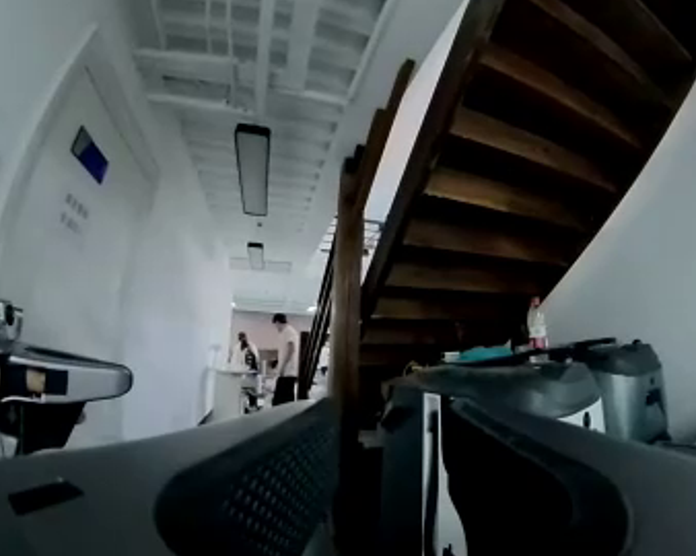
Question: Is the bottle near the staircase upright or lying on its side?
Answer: Upright

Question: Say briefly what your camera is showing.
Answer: A low view of an indoor space with white walls, a dark wooden staircase on the right, grey and black equipment up close, and people in the background.

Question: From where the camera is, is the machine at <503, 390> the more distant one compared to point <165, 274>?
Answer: Nope.

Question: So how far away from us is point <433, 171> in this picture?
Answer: 4.1 feet.

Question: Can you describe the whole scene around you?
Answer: I'm in a white-walled interior with long light fixtures hanging from the ceiling and a door on the left. A dark wooden staircase rises on the right, with grey and black equipment and a bottle below it. Further back, a few people are standing near a white counter or table.

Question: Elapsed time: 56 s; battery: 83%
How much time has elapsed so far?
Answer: 56 s

